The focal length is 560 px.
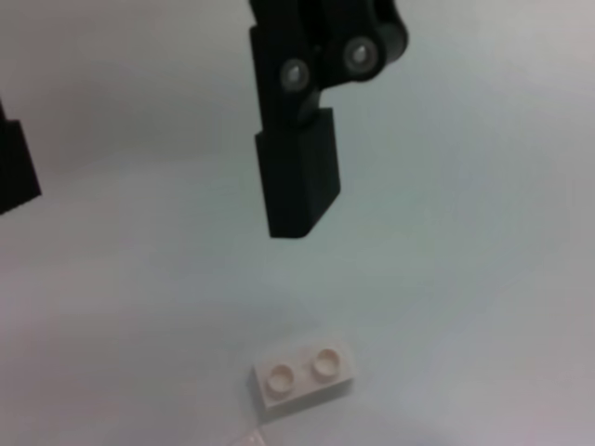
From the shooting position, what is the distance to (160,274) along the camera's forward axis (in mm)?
207

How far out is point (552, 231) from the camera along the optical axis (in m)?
0.210

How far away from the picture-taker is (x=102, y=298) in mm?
205

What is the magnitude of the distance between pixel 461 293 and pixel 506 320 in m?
0.018

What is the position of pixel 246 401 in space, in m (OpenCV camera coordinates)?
(-0.015, 0.062, 0.197)

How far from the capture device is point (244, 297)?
205 millimetres

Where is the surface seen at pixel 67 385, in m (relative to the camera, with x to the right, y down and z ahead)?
(-0.077, 0.056, 0.198)

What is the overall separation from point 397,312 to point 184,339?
0.076 m

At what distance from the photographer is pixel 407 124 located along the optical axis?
22.0cm

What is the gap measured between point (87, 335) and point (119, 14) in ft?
0.420

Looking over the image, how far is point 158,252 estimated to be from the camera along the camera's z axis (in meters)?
0.209

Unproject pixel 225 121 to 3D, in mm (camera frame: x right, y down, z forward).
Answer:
(-25, -40, 220)

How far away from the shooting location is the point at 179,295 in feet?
0.672

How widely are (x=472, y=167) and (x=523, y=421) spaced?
9.2 centimetres

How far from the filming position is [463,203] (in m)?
0.213

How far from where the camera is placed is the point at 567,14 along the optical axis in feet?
0.757

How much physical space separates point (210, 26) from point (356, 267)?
11.3 cm

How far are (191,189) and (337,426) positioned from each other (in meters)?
0.100
